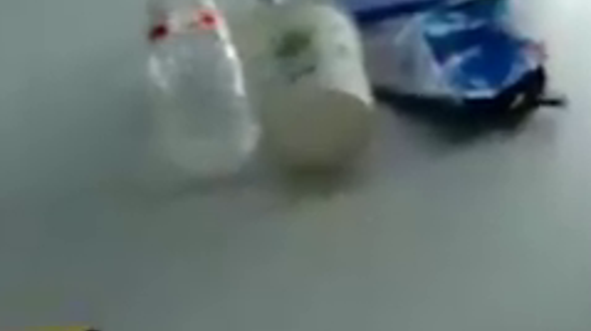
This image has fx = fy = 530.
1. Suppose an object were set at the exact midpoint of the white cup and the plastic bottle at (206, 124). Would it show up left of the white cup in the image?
Yes
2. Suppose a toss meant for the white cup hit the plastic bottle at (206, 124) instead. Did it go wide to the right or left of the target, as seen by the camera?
Left
